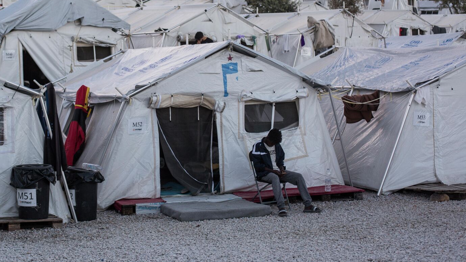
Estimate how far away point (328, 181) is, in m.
10.289
